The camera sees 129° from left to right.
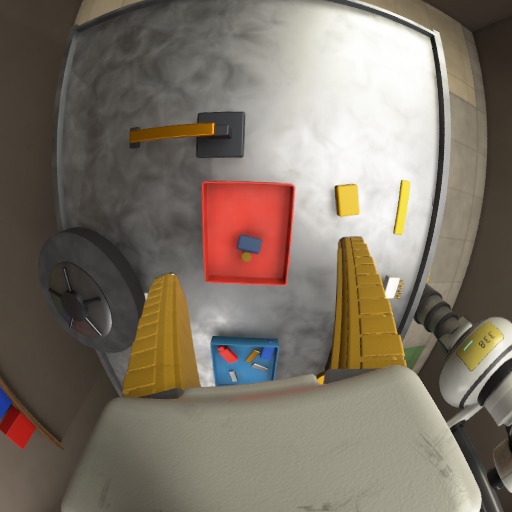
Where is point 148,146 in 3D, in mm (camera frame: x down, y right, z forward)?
(-197, -194, 347)

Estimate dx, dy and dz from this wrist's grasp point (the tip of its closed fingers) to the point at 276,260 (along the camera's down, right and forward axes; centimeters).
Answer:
(-0.4, 3.6, 25.2)

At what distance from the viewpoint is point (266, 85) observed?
0.310m

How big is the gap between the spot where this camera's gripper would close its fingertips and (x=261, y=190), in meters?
0.240

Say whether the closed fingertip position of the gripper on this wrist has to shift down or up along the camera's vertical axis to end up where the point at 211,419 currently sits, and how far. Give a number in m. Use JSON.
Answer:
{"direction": "down", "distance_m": 0.023}

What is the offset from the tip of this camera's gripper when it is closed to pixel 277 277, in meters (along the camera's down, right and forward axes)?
(0.029, 0.039, 0.264)

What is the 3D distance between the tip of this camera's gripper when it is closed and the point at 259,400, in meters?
0.126

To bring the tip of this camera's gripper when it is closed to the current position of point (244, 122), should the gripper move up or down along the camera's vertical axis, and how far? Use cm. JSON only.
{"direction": "up", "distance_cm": 22.8}

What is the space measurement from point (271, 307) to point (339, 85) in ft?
1.477

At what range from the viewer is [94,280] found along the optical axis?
14.73 inches

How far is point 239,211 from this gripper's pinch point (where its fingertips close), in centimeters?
23.9

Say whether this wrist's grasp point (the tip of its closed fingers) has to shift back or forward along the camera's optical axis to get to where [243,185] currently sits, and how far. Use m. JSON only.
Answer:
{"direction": "forward", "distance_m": 0.204}

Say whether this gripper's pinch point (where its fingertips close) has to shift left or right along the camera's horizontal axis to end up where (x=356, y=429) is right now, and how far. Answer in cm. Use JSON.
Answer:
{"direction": "right", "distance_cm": 1.7}

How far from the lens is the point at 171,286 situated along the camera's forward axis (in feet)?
0.468

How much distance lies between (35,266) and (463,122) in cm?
286.7

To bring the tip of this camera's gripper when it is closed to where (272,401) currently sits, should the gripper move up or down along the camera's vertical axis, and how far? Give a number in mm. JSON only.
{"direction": "down", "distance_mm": 20}

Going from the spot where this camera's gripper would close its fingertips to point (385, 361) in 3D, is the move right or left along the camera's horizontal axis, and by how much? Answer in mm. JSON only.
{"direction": "right", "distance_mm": 35}

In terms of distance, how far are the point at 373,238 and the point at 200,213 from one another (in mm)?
331

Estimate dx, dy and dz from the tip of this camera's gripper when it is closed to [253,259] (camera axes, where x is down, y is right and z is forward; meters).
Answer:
(-0.005, -0.006, 0.251)

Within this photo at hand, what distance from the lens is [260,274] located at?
43.0 centimetres
